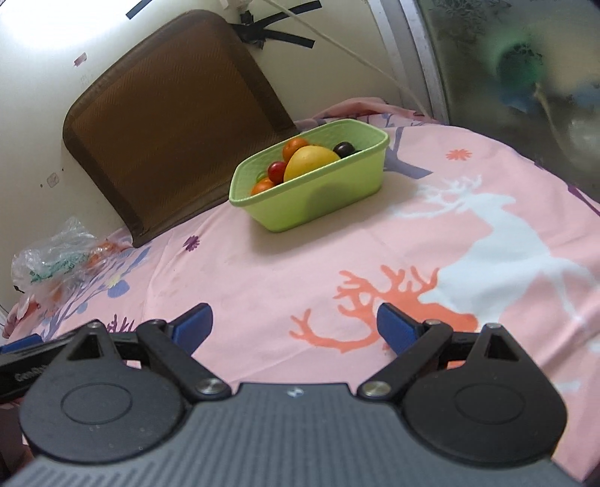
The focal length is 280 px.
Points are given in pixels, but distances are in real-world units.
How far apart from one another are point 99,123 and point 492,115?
71.5 centimetres

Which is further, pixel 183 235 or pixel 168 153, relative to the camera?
pixel 168 153

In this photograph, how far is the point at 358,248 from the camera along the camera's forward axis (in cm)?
22.4

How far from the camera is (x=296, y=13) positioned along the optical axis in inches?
15.56

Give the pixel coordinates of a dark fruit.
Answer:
(344,149)

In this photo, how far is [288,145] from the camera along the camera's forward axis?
0.347m

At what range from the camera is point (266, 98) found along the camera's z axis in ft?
1.487

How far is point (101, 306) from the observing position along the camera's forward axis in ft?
1.089

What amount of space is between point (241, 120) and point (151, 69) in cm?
19.7

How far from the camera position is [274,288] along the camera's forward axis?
22.7cm

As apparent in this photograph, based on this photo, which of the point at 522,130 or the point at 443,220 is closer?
the point at 443,220

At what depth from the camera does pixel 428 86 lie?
46.2 centimetres

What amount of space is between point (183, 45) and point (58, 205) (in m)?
0.433

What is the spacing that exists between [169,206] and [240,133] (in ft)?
0.635

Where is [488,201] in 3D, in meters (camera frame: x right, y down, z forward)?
(0.169, -0.034, 0.198)

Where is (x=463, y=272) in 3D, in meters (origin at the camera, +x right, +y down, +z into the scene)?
(0.114, 0.021, 0.161)

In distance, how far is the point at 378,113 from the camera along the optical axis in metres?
0.465
